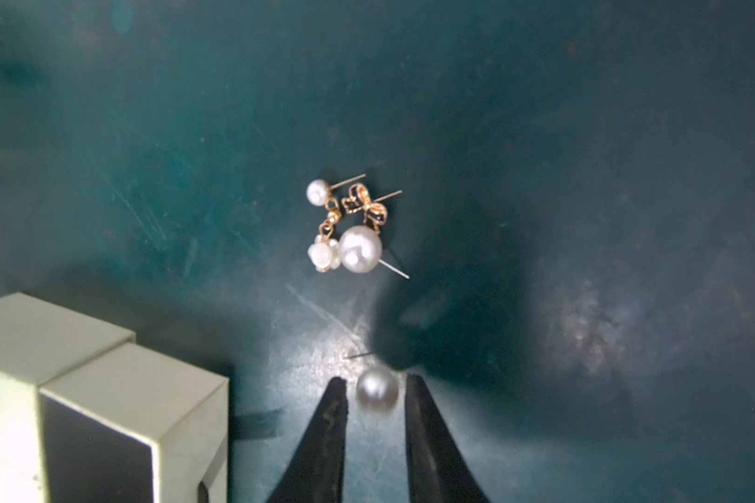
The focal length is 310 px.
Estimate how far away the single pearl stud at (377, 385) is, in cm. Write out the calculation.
Actual size ~ 1.6 cm
Endpoints: (372, 410), (382, 367)
Size in the image = sqrt((382 - 372)**2 + (410 - 367)**2) = 44 px
Distance from the camera = focal length * actual size / size in the image = 310 * 1.6 / 44 = 11.3 cm
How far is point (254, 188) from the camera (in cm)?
11.5
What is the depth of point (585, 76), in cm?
8.3
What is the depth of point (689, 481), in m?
0.088
